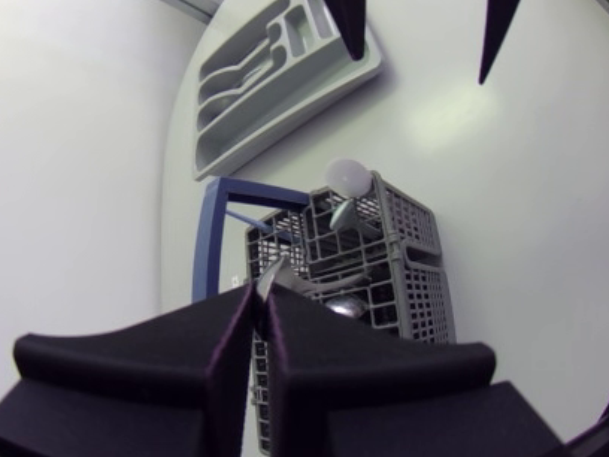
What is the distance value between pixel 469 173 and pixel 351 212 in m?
0.150

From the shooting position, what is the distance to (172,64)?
956 millimetres

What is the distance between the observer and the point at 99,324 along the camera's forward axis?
56.0cm

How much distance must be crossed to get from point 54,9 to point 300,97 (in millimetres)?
870

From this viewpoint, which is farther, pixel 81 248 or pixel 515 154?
pixel 81 248

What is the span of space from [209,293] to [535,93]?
33.5cm

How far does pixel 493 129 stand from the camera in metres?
0.287

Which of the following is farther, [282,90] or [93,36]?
[93,36]

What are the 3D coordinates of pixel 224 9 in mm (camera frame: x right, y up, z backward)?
(-203, 590, -757)

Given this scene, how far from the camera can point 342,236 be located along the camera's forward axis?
0.244 meters

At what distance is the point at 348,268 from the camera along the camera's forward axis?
0.239 meters

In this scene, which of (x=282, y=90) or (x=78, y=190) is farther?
(x=78, y=190)

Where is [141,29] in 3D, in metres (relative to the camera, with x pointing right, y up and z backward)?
(-0.536, 0.667, -0.894)

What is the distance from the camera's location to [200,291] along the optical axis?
0.184 m

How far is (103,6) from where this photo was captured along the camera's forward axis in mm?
790

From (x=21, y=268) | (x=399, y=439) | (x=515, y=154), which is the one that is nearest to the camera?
(x=399, y=439)

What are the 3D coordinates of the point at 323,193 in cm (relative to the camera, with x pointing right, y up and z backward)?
(1.5, 2.8, -26.7)

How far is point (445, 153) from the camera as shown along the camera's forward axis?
321 mm

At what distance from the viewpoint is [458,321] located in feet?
0.931

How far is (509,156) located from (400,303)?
189mm

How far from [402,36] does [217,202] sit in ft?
1.114

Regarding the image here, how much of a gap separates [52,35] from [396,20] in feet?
2.919

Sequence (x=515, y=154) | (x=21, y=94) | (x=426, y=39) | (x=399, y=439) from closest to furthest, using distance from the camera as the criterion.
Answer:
(x=399, y=439)
(x=515, y=154)
(x=426, y=39)
(x=21, y=94)
